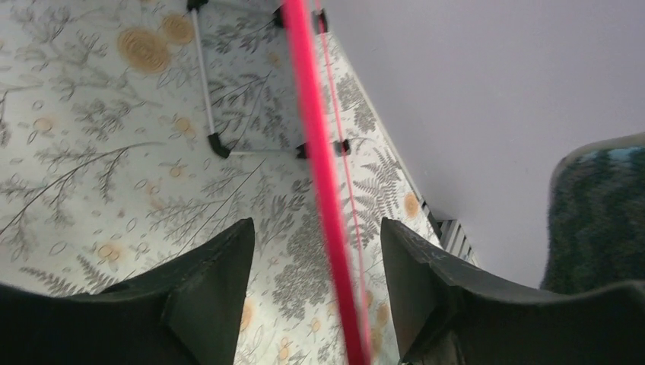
[request] Where in the image do you see a thin white stand leg, and how far from the camera (in millimeters)?
[reply] (x=205, y=91), 301 millimeters
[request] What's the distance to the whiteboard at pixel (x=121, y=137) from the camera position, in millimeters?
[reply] Not visible
